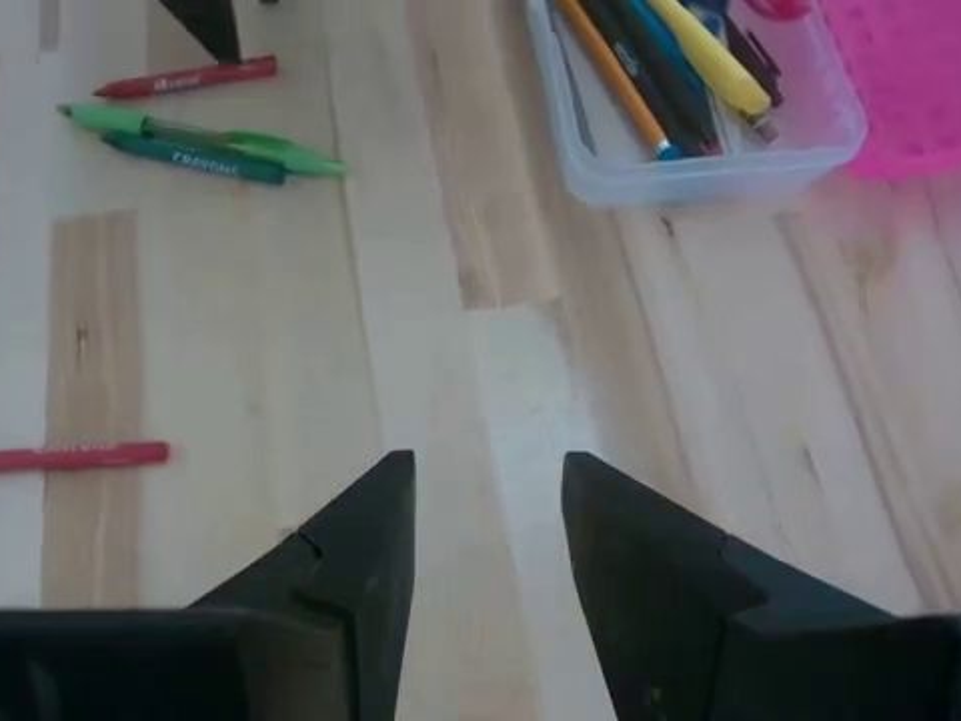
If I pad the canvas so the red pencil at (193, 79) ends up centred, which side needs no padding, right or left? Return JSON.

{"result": "right"}

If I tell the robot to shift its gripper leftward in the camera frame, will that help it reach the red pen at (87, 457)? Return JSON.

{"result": "yes"}

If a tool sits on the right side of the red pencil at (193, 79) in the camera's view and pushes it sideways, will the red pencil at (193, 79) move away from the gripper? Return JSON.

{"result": "yes"}

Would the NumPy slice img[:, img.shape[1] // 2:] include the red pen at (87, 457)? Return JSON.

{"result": "no"}

